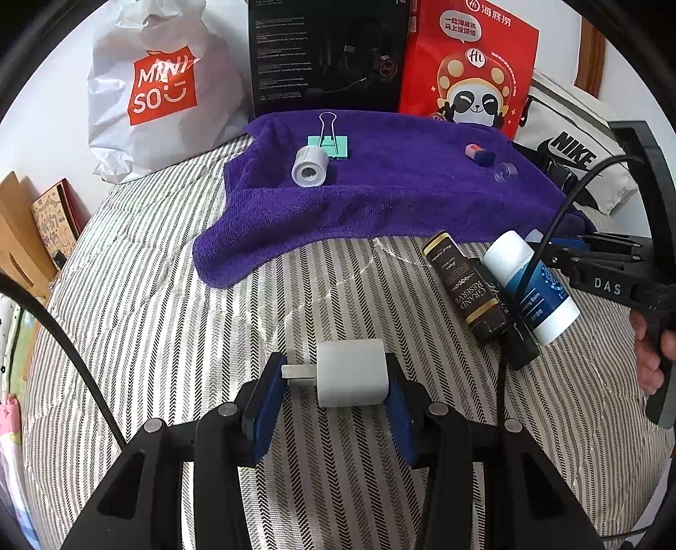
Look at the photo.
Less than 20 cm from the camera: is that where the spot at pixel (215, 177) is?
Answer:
No
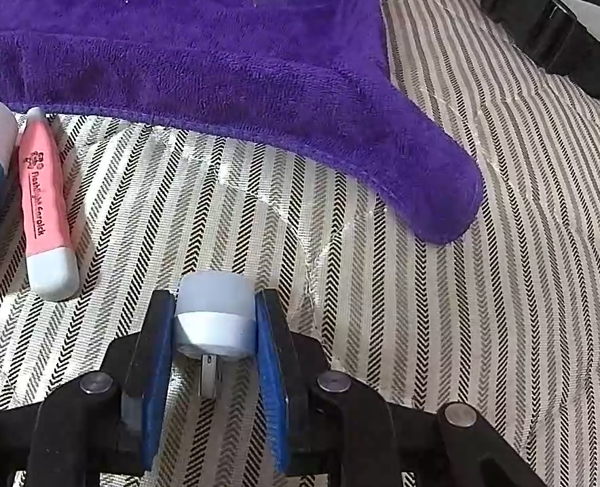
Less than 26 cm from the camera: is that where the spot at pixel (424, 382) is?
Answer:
Yes
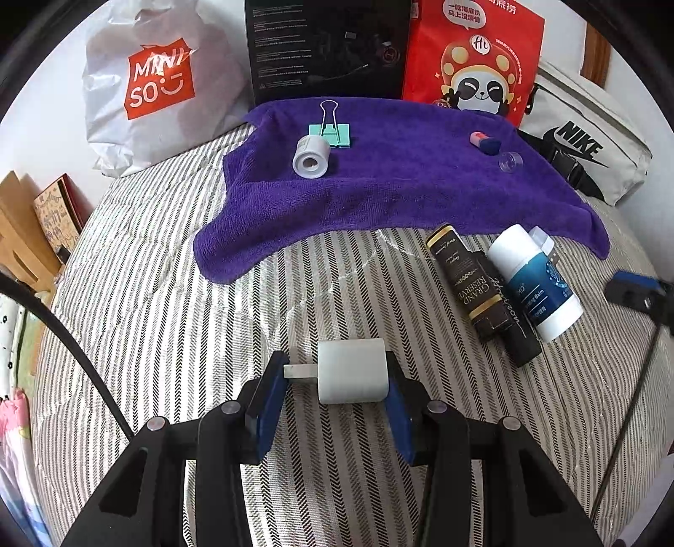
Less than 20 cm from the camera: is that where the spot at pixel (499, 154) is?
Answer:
No
